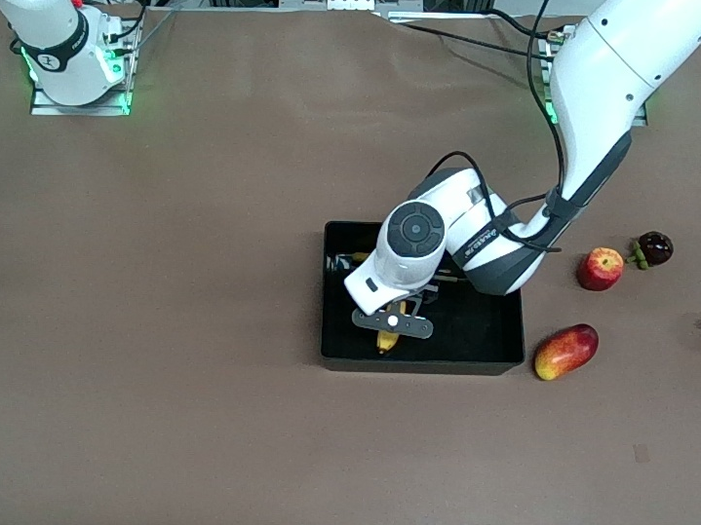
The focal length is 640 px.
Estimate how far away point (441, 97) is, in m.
1.265
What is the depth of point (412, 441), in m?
1.052
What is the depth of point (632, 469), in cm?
103.7
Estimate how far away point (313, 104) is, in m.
1.256
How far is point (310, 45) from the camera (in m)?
1.302
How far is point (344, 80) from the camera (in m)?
1.273
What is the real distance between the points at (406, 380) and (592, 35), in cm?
59.5
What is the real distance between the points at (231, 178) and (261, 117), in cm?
14.6
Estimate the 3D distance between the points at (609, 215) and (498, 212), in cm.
49.5
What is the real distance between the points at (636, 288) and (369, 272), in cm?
54.5
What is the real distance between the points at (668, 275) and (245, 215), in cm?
78.0
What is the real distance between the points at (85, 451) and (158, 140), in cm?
60.4
